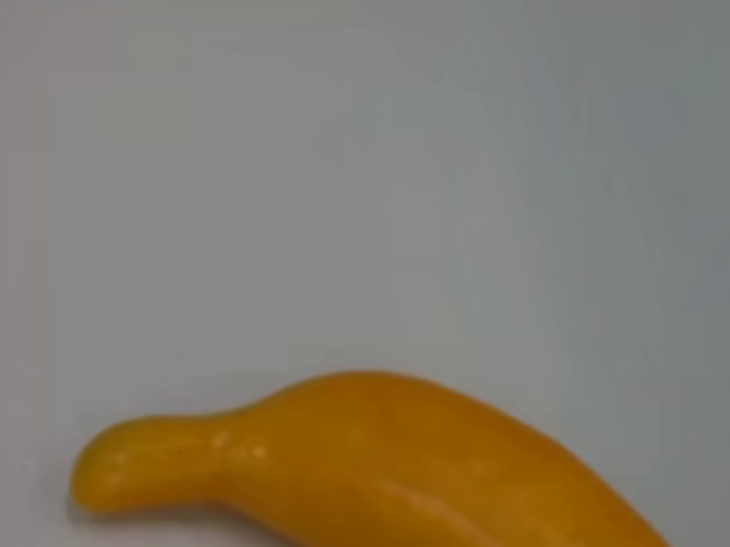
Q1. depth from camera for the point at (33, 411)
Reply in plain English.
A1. Relative to the camera, the point at (33, 411) sits at a depth of 0.232 m.

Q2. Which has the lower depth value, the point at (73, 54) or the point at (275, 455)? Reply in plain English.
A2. Of the two, the point at (73, 54) and the point at (275, 455), the one nearest the camera is the point at (275, 455).

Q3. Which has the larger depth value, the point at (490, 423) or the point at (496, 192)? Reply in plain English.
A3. Depth comparison of the point at (490, 423) and the point at (496, 192): the farther is the point at (496, 192).

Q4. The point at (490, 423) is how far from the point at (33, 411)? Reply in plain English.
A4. The 3D distance between the point at (33, 411) and the point at (490, 423) comes to 0.089 m.

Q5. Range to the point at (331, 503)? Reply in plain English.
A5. Seen from the camera, the point at (331, 503) lies at a depth of 0.206 m.

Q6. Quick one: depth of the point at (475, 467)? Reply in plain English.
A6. The point at (475, 467) appears at a camera distance of 0.206 m.

